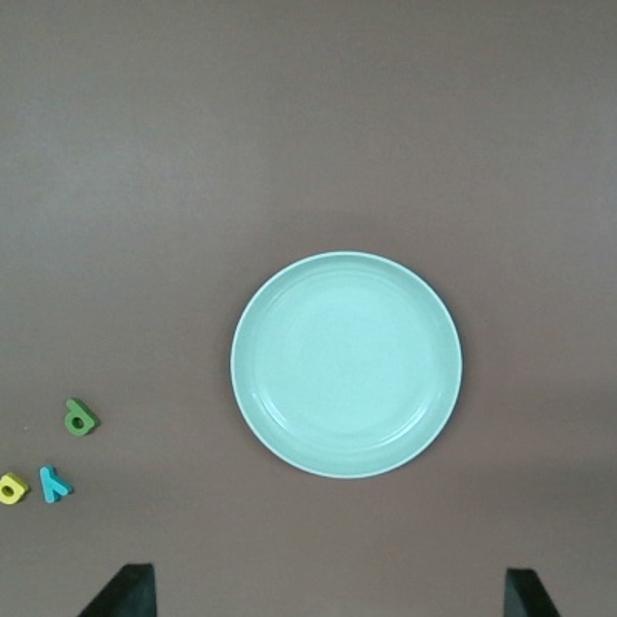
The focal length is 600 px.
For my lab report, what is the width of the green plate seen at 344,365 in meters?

0.199m

